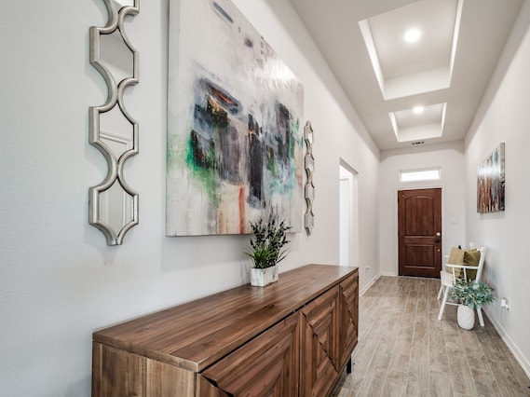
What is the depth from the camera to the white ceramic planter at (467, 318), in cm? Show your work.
Edge pixels: (466, 305), (466, 330)
Actual size across the view: about 28.5 cm
Size in the image = 330 - 305 = 25 px
Focal length: about 280 px
Distance = focal length * actual size / size in the image = 280 * 28.5 / 25 = 319.2 cm
